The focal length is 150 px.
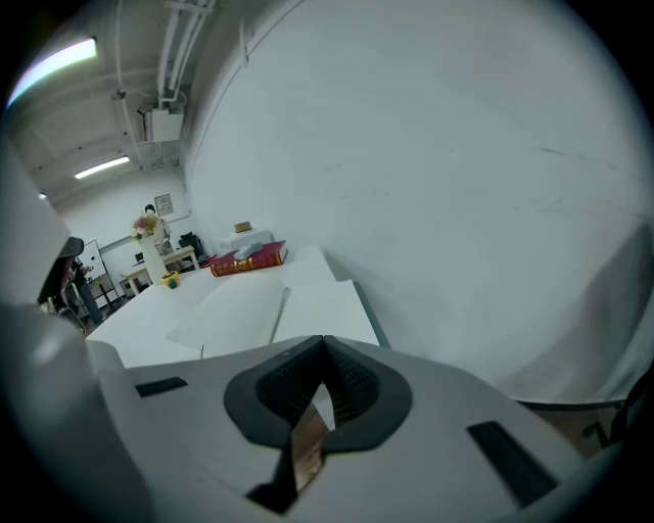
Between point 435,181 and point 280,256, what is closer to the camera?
point 435,181

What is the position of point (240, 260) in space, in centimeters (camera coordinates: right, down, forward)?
(-29.9, 0.2, 50.9)

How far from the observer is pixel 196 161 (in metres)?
1.90

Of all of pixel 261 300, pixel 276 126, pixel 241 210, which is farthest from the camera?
pixel 241 210

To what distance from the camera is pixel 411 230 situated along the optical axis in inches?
17.98

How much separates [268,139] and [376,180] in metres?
0.69

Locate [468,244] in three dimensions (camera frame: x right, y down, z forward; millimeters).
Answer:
(418, -46, 353)

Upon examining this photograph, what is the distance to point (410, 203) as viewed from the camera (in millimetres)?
429

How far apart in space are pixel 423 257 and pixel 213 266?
745mm

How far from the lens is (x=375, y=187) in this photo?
1.574 feet

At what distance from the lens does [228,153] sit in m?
1.06

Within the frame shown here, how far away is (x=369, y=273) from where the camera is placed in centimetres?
62.3

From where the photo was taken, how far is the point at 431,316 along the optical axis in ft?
1.63

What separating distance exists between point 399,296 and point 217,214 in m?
2.24

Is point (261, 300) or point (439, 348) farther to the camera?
point (439, 348)

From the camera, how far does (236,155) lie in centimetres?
98.4

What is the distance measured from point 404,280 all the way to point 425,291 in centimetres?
8.7

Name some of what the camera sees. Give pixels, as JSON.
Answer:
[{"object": "notebook", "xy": [271, 312]}]
